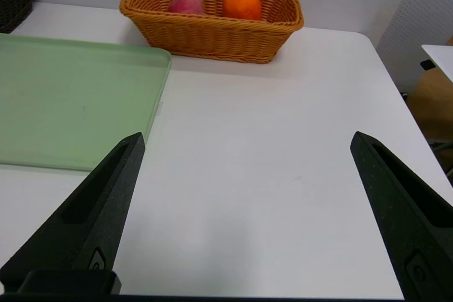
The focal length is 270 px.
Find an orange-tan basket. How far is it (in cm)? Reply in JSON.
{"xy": [212, 39], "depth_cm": 45.1}
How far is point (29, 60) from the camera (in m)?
0.451
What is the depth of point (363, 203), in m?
0.322
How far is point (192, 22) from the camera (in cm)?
40.7
